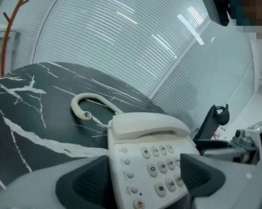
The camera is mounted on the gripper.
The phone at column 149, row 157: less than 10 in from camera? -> Yes
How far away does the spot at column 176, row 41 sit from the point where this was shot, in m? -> 0.569 m
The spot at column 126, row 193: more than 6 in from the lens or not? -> No
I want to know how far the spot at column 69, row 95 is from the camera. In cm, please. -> 20.1 cm
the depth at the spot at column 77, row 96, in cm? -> 20.0 cm
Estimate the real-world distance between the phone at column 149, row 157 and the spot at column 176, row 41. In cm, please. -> 83.3 cm
